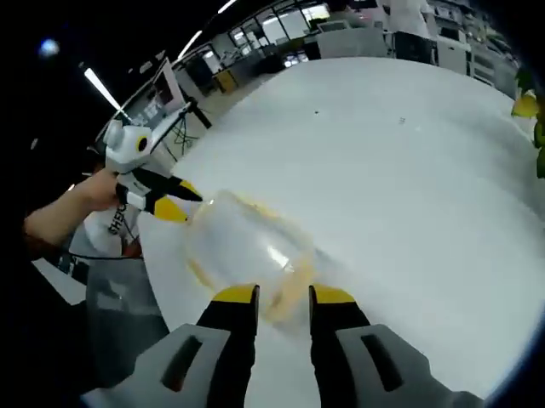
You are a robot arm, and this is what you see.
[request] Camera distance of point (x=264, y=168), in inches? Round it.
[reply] I'd estimate 14 in.
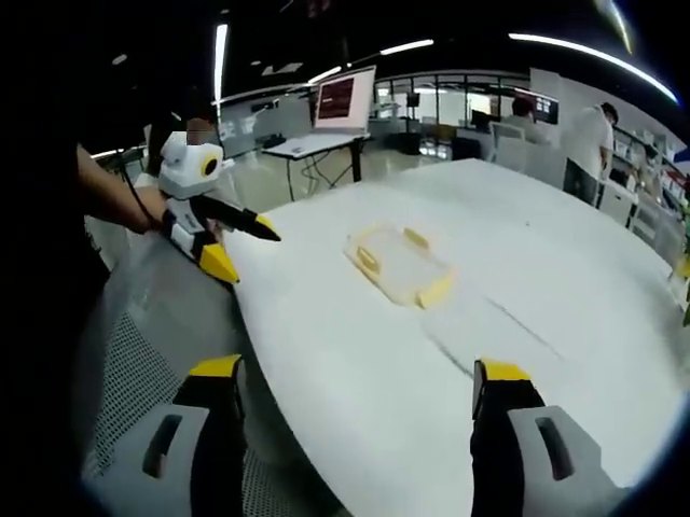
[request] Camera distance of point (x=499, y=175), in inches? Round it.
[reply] I'd estimate 31 in.
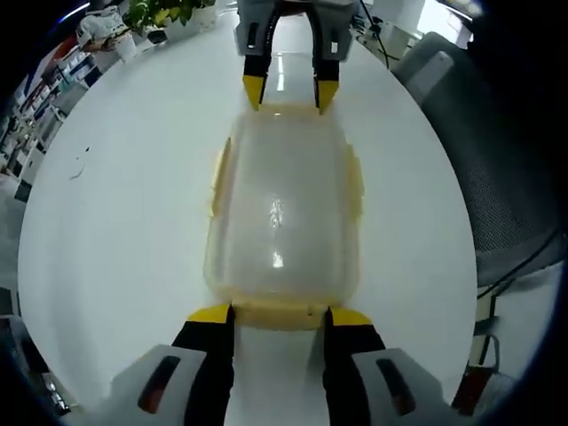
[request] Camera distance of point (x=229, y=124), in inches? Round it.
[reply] I'd estimate 7 in.
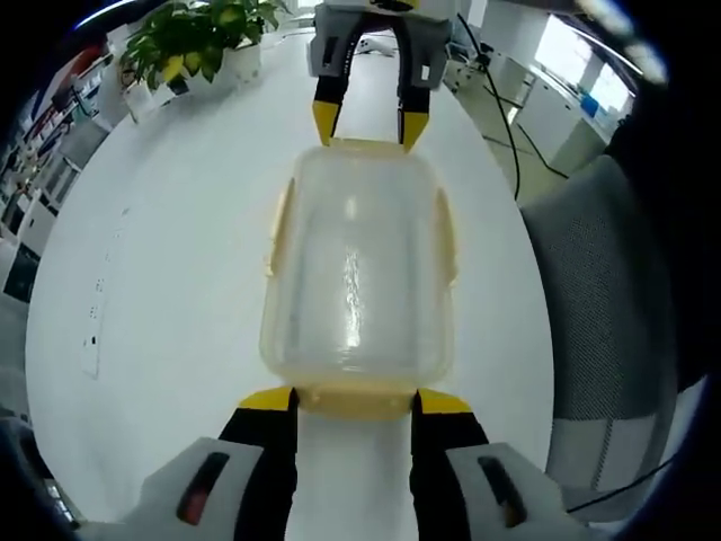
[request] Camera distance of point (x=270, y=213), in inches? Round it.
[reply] I'd estimate 9 in.
